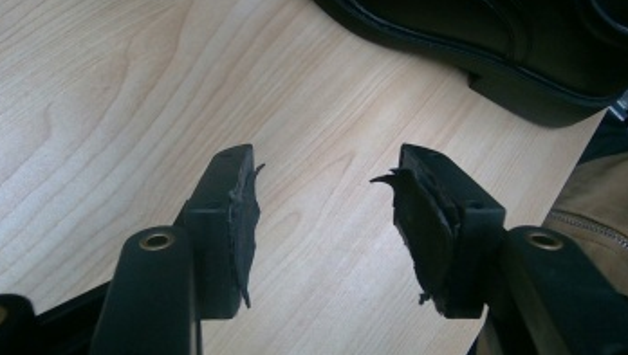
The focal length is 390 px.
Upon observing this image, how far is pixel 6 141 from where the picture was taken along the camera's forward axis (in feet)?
0.607

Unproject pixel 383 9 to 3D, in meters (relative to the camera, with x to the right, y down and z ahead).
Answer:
(0.042, -0.101, 0.238)

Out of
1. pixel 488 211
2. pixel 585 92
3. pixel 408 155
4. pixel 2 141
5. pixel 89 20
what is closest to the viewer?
pixel 488 211

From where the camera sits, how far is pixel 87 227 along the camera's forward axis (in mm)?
186

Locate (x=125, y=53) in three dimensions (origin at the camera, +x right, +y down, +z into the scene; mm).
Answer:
(-103, -68, 210)

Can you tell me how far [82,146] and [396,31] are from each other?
0.624 feet

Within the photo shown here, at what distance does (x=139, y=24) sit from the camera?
0.216 meters

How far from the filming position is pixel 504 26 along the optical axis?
0.738 feet

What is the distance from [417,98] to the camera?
0.841 feet

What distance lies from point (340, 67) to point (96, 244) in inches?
6.66

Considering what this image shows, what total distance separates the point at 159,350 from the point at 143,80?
0.624 ft

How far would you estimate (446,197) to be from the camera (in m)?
0.086

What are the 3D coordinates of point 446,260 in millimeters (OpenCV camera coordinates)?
(28, 17, 83)

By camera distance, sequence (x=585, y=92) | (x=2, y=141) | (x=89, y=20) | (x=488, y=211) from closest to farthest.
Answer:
(x=488, y=211) < (x=2, y=141) < (x=89, y=20) < (x=585, y=92)

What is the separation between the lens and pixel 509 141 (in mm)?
270

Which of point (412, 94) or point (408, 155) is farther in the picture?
point (412, 94)

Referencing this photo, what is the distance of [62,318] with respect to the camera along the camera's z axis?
66mm

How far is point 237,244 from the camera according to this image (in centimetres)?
8.4

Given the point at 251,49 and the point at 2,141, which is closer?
the point at 2,141

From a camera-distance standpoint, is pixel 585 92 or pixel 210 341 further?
pixel 585 92

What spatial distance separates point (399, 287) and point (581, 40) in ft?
0.547

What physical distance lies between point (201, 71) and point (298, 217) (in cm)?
9.9
